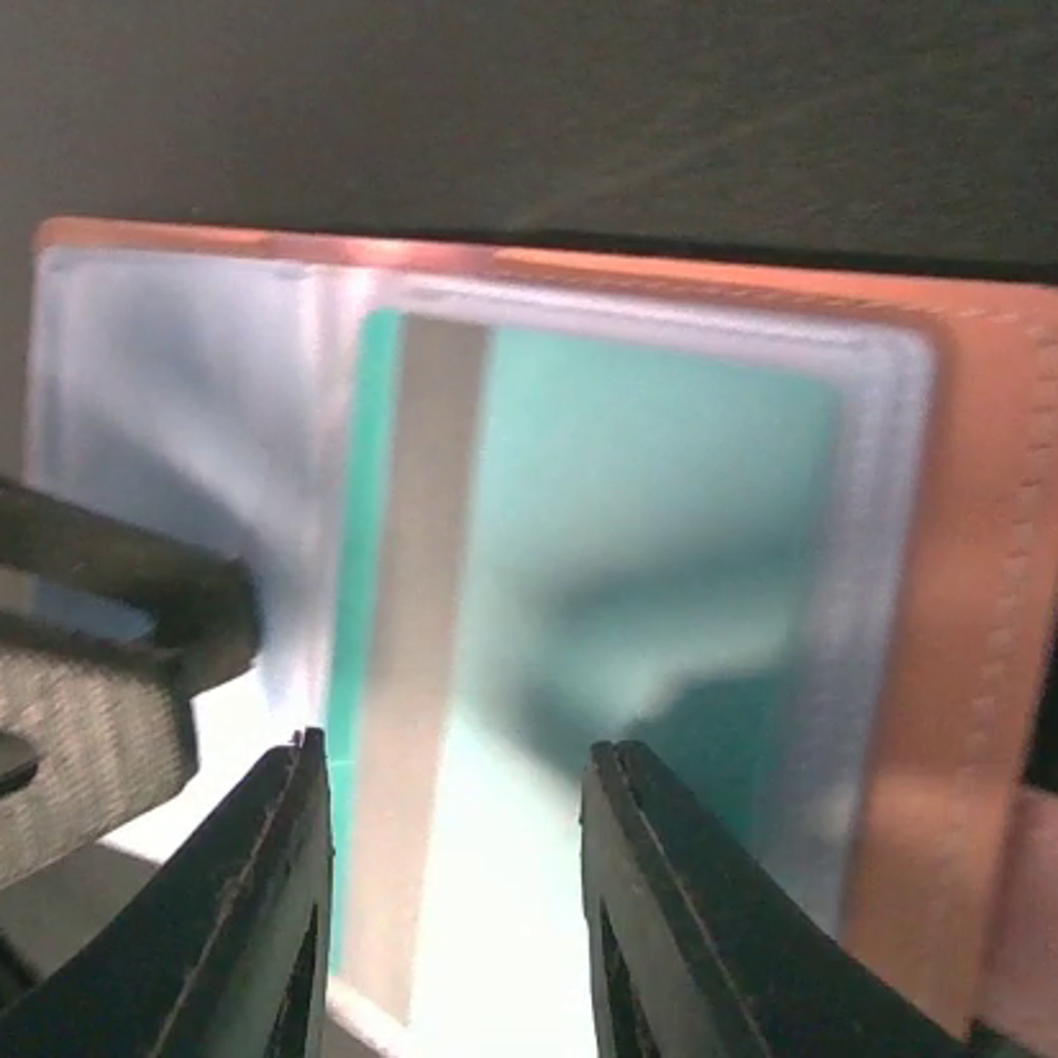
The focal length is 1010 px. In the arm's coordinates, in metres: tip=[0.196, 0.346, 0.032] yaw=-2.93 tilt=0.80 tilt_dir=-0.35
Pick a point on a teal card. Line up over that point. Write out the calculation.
Teal card: pixel (667, 521)
Where the gripper would land: (560, 746)
Offset right in the image ≈ 0.013 m
Offset up in the image ≈ 0.025 m
Image right, in the arm's axes = (cos(yaw), sin(yaw)) = (cos(-2.93), sin(-2.93)) = (-0.978, -0.210)
Image up, in the arm's axes = (-sin(yaw), cos(yaw)) = (0.210, -0.978)
Move = offset right * image right + offset up * image up = 0.013 * (-0.978, -0.210) + 0.025 * (0.210, -0.978) = (-0.007, -0.027) m
Goal = tip + move = (0.196, 0.346) + (-0.007, -0.027) = (0.189, 0.319) m
Distance to move = sqrt((-0.007)^2 + (-0.027)^2) = 0.028 m
Lined up before moving (within 0.02 m)? 0.028 >= 0.02, so no
